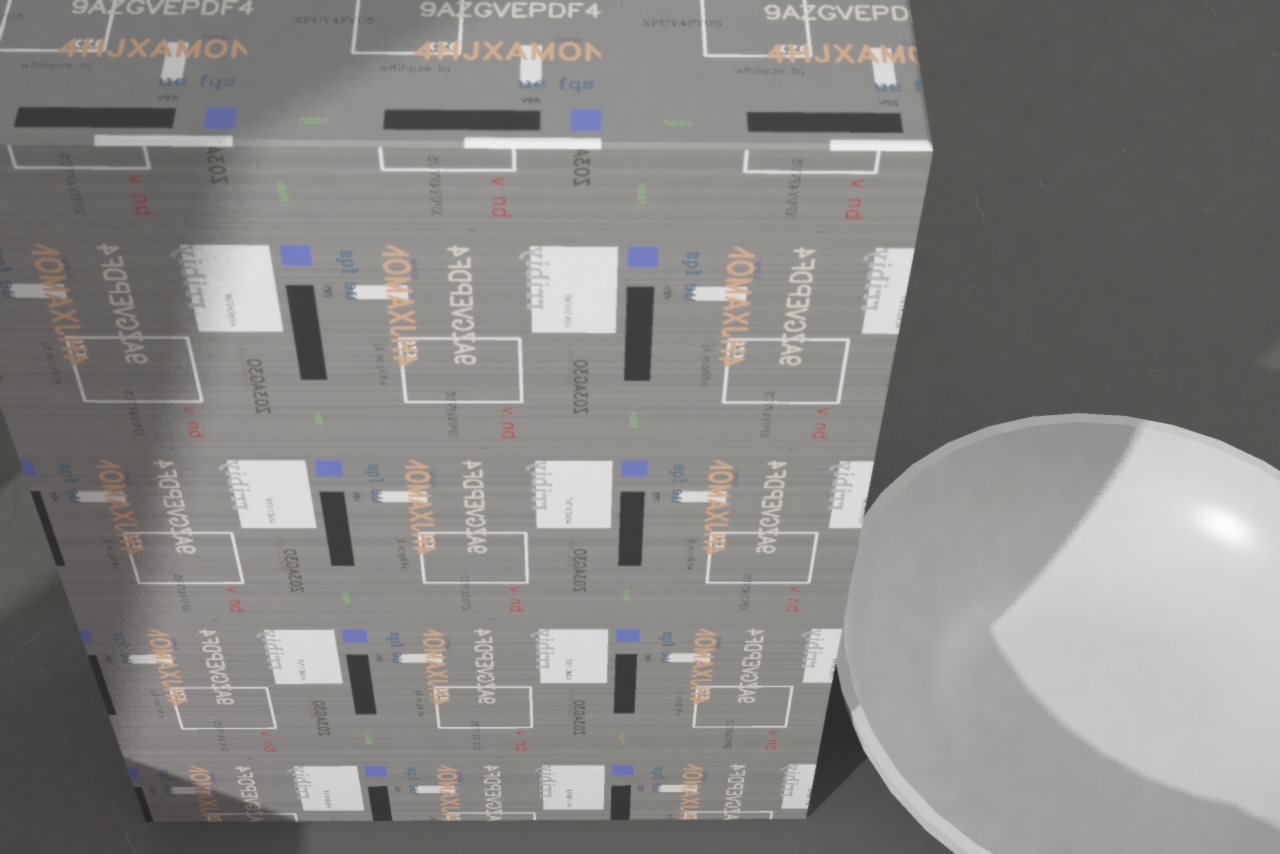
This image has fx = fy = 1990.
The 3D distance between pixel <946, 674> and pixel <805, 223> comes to 21.6 cm.
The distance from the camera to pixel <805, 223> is 33.1 cm.
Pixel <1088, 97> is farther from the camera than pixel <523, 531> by 26.9 cm.
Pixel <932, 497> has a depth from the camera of 52.4 cm.
